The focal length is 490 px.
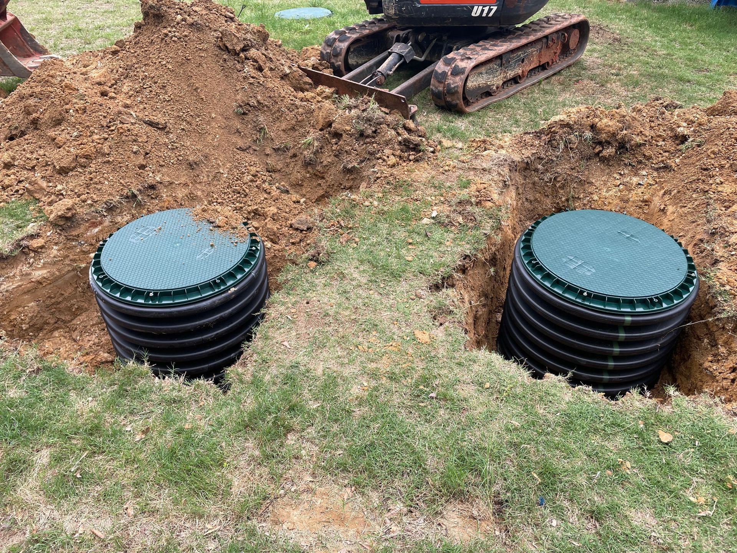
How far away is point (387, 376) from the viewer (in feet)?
10.3

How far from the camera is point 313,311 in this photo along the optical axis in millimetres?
3680

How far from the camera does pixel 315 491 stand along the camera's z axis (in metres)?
2.60

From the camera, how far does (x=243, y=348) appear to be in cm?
346

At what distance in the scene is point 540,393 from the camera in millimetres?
2992

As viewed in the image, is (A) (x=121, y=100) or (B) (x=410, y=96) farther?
(B) (x=410, y=96)

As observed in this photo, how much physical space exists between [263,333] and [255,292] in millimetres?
303

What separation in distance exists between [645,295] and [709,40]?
920cm

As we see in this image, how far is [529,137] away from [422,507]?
14.2 feet

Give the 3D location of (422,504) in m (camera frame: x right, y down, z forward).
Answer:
(0.28, 1.18, 2.52)

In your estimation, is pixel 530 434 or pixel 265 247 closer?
pixel 530 434

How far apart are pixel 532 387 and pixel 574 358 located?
1.64ft

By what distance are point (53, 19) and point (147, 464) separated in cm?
1160

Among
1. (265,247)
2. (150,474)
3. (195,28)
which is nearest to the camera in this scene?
(150,474)

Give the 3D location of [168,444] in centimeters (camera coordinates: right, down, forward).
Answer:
(-115, 97, 280)

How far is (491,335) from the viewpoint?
4609 millimetres

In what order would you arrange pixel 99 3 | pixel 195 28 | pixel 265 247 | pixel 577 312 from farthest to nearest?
pixel 99 3 → pixel 195 28 → pixel 265 247 → pixel 577 312

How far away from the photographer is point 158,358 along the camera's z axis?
331cm

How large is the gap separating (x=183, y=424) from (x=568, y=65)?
832 cm

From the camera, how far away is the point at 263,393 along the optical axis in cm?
308

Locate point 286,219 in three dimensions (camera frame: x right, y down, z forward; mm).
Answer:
(-800, -559, 4766)

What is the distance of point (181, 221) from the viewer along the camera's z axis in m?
3.73

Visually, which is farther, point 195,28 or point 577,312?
point 195,28
